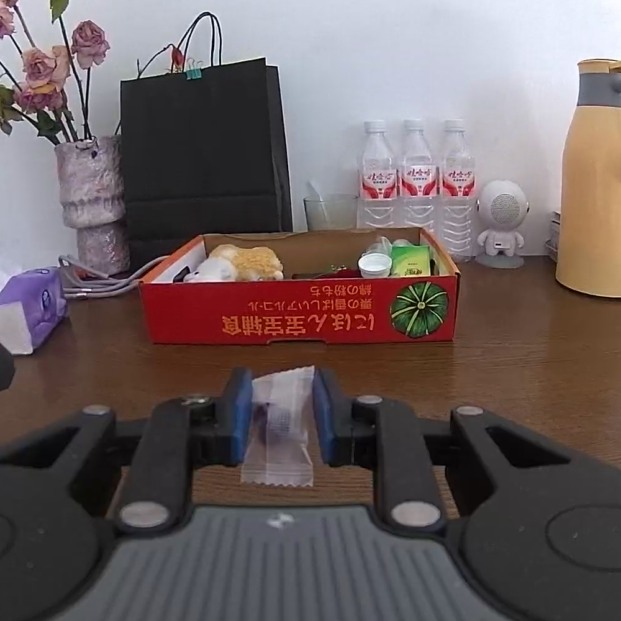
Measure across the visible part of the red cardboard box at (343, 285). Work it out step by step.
Physical size ≈ 32.2 cm
Edge pixels: (140, 291), (460, 283)
Apparent size = √((460 − 140)² + (291 − 283)²) = 320 px
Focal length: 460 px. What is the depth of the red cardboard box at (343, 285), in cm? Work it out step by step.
Depth = focal length × physical size ÷ apparent size = 460 × 32.2 ÷ 320 = 46.3 cm
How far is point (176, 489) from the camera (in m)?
0.063
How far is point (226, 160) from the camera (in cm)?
65.8
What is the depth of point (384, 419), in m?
0.089
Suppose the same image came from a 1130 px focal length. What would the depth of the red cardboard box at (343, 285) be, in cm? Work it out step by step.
Depth = focal length × physical size ÷ apparent size = 1130 × 32.2 ÷ 320 = 113.7 cm
